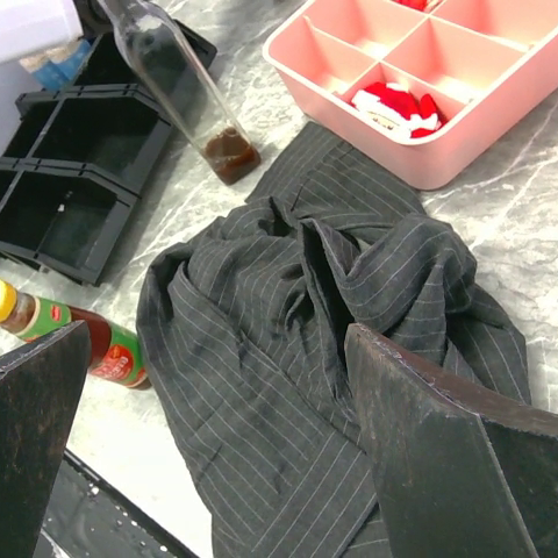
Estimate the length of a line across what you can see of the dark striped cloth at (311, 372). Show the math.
Physical span ≈ 27.1 cm
Edges: (193, 477), (461, 241)
Span in the image = √((461 - 193)² + (477 - 241)²) = 357 px
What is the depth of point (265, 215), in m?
0.420
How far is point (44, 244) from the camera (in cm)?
64.6
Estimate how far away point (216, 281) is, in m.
0.410
